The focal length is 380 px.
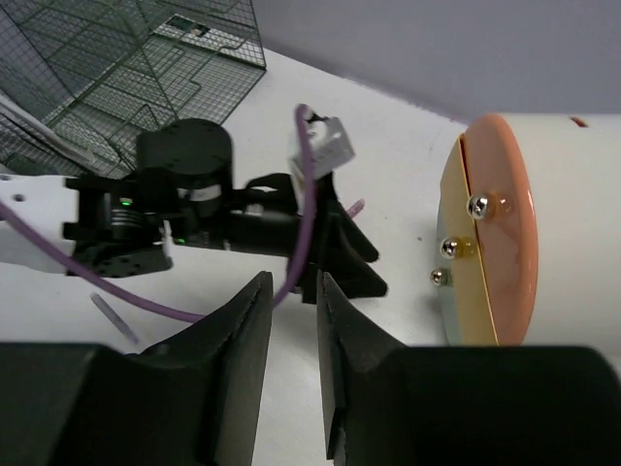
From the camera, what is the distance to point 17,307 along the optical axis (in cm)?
53.3

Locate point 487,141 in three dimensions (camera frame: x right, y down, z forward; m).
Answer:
(0.147, -0.081, 0.313)

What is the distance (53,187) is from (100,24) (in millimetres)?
620

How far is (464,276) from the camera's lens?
355 mm

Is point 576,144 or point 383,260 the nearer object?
point 576,144

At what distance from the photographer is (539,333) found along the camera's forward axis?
0.26 meters

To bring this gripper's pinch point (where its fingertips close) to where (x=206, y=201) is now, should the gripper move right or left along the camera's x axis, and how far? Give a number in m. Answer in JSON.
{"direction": "left", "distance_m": 0.071}

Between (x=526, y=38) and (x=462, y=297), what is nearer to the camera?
(x=462, y=297)

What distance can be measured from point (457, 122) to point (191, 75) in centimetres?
49.9

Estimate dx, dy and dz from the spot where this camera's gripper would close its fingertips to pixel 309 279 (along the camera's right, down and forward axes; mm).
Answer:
(5, 19, 183)

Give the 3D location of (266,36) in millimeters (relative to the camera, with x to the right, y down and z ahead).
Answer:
(-87, -396, 738)

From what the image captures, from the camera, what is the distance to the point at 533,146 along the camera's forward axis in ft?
0.88

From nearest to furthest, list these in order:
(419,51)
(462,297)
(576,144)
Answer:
(576,144) → (462,297) → (419,51)

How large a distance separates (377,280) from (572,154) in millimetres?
182

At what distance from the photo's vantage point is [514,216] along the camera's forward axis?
263 millimetres

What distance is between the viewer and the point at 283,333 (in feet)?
1.57

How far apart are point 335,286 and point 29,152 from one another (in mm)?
670

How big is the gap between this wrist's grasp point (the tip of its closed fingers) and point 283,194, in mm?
183

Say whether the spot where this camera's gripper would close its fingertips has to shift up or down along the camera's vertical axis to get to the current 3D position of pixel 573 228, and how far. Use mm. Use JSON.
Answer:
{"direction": "up", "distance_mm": 23}

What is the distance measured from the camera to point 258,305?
116 mm

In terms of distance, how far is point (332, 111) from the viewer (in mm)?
649

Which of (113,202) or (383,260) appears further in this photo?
(383,260)

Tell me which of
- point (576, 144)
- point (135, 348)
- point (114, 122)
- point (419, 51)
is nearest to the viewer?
point (576, 144)

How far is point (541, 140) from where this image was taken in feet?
0.89

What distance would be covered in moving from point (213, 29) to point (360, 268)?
2.277 ft

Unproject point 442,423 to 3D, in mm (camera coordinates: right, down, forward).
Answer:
(10, 15, 30)

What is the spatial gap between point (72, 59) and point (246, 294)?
2.697 ft
